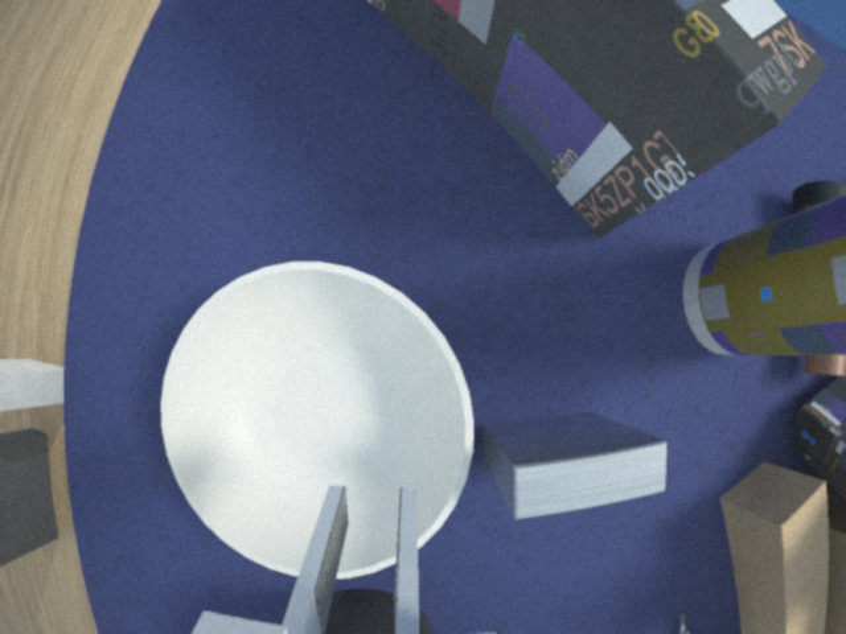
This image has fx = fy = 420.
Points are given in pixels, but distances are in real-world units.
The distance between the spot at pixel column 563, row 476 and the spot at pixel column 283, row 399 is 137 mm.
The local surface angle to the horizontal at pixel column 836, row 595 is 90°.
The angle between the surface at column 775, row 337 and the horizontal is 90°.
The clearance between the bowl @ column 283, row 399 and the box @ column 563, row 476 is 10 mm.
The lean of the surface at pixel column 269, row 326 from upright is 44°.
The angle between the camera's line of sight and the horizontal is 86°.
